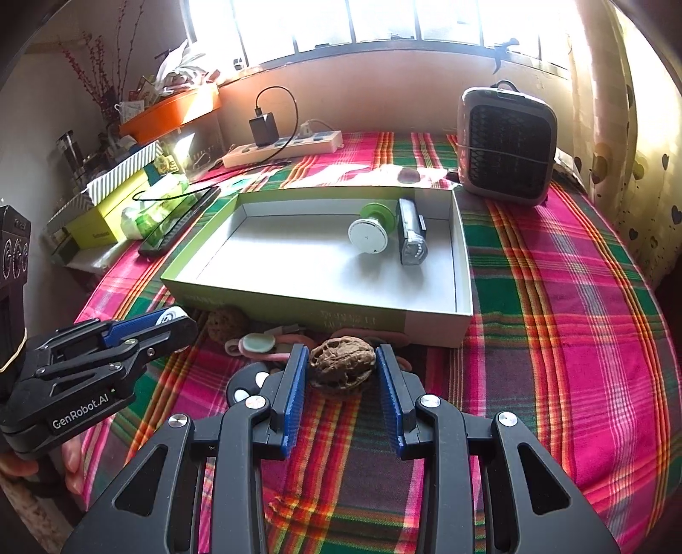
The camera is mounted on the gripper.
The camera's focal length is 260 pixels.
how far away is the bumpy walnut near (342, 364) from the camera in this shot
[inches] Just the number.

4.1

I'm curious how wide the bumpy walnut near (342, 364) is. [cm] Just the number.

2.7

